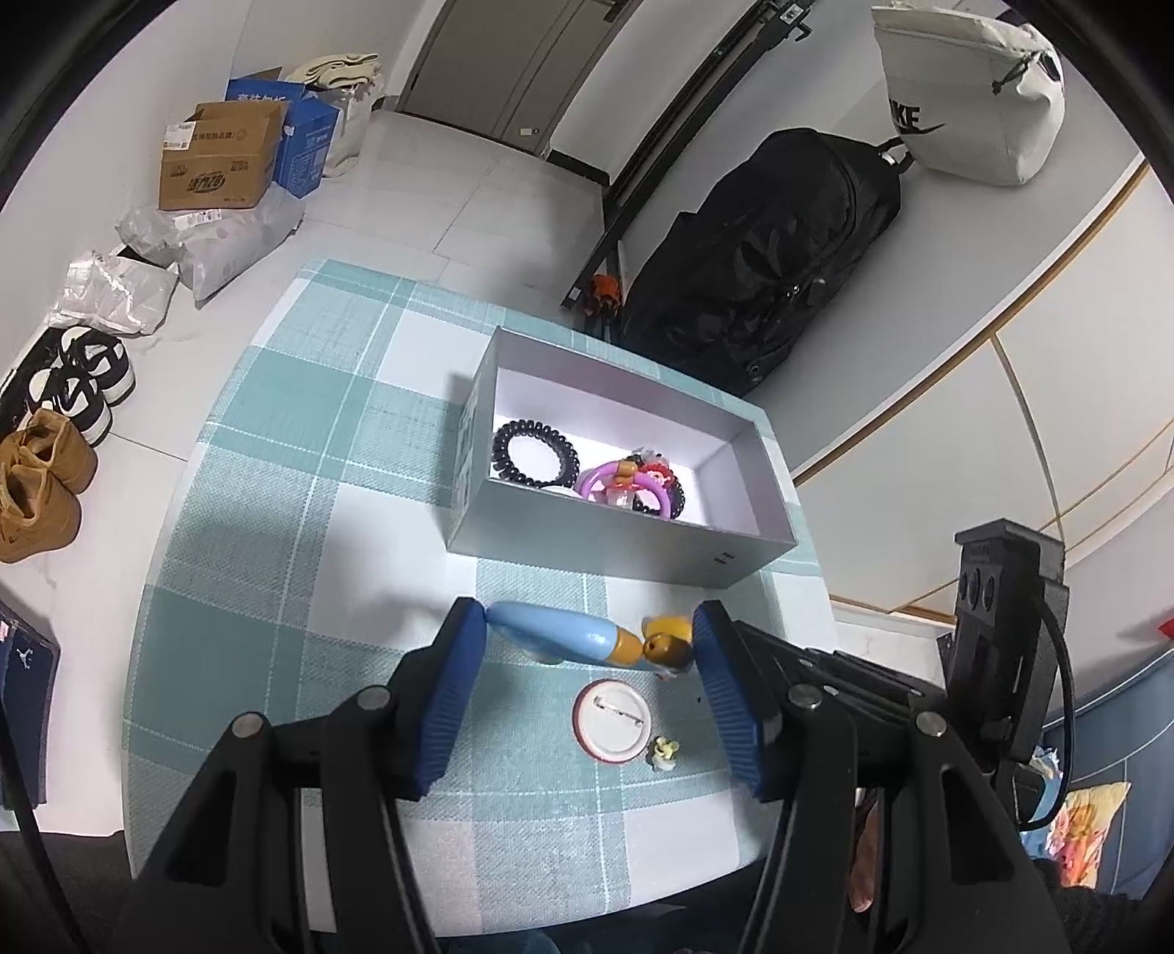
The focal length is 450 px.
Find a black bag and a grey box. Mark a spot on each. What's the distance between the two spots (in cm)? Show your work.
Black bag: at (743, 269), depth ≈ 44.4 cm
Grey box: at (723, 461), depth ≈ 30.6 cm
Offset in the image plane ≈ 24.9 cm
Depth offset = 44.4 - 30.6 = 13.8 cm
Total distance = sqrt(offset in the image plane^2 + depth offset^2) = sqrt(24.9^2 + 13.8^2) = 28.5 cm
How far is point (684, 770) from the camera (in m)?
0.20
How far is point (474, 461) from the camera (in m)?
0.18
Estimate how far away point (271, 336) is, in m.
0.20
